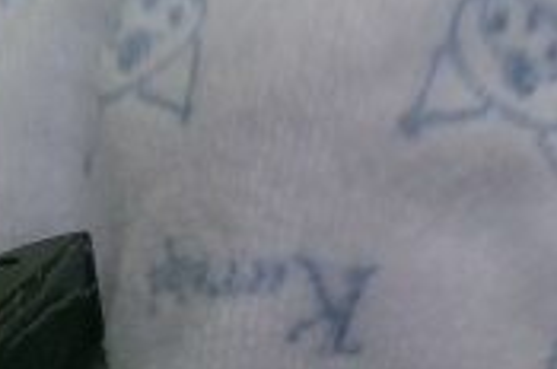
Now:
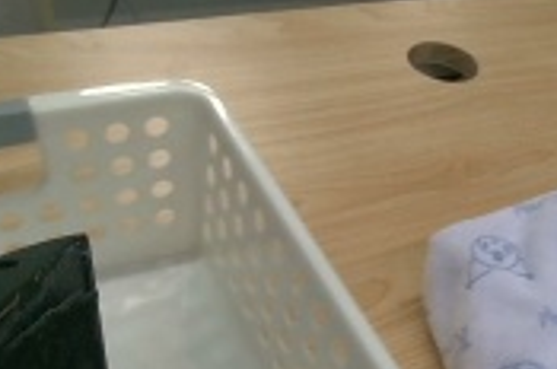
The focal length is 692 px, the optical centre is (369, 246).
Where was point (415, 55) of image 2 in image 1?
out of view
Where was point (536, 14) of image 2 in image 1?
out of view
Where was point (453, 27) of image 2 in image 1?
out of view
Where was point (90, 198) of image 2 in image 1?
out of view
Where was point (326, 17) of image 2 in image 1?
out of view
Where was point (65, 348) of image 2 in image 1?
on the gripper
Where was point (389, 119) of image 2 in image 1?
out of view
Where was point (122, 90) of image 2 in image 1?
out of view
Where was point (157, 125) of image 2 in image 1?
out of view
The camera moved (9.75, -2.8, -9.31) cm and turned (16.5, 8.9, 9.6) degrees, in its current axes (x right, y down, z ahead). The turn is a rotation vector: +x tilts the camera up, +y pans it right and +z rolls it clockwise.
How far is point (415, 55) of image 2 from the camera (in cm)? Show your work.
Same point in image 1: out of view, so can't triangulate
Depth by eye ≈ 47.0 cm
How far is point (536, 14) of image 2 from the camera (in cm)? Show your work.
Same point in image 1: out of view, so can't triangulate
Depth by eye ≈ 54.6 cm
